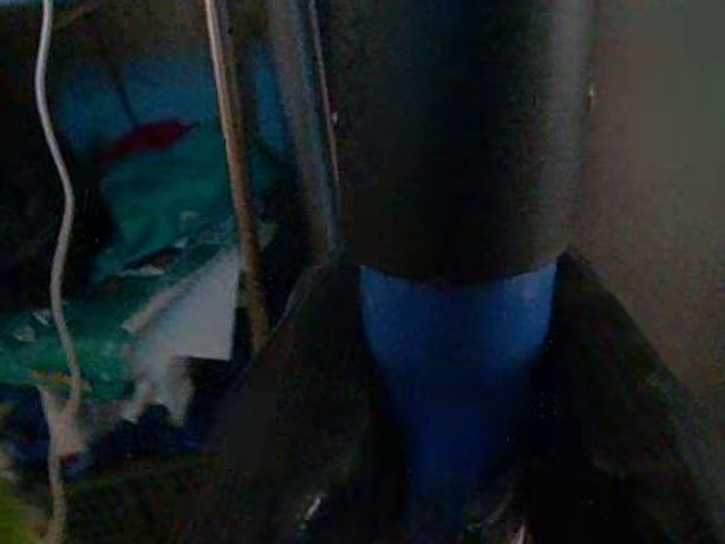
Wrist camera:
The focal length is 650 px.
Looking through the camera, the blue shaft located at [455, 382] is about 6.6 centimetres away.
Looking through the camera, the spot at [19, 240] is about 65.8 centimetres away.
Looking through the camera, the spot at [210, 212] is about 77.9 centimetres away.
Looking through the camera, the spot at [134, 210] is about 74.9 centimetres away.
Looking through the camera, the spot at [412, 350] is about 6.5 centimetres away.
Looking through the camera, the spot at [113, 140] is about 99.5 centimetres away.
